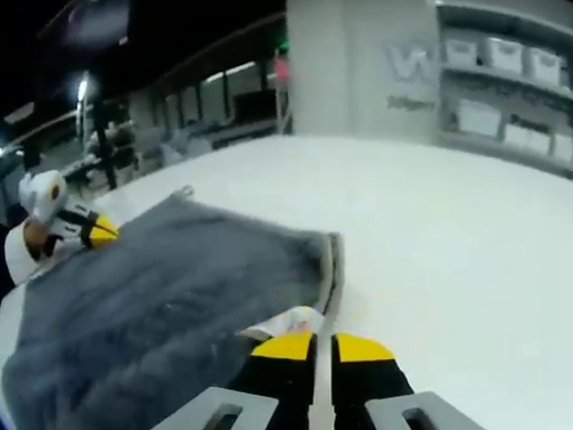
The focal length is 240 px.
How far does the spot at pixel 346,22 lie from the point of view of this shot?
The camera is 194.4 cm from the spot at pixel 346,22.
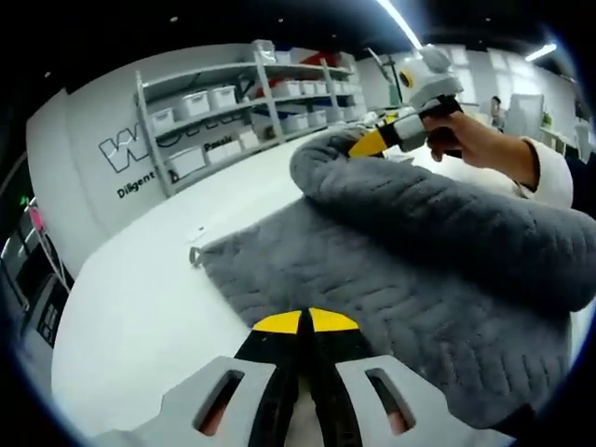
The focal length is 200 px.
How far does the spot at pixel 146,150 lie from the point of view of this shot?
The camera is 172.0 cm from the spot at pixel 146,150.
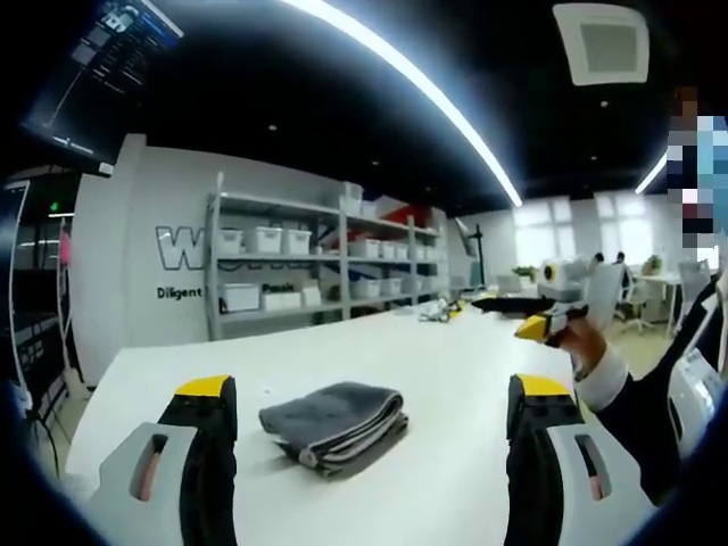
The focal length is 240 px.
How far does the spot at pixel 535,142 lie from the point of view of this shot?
The camera is 287.1 cm from the spot at pixel 535,142.
